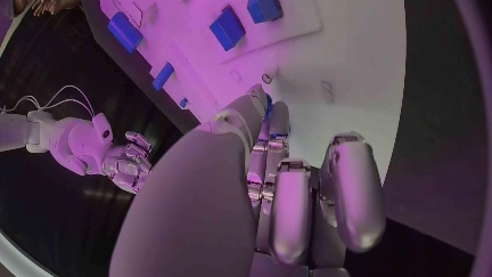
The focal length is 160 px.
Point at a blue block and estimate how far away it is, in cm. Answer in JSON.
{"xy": [228, 27], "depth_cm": 9.9}
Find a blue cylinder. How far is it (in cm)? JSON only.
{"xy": [160, 81], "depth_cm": 21.4}
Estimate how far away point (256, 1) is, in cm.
6.8
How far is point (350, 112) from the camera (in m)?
0.11
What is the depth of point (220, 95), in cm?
22.6
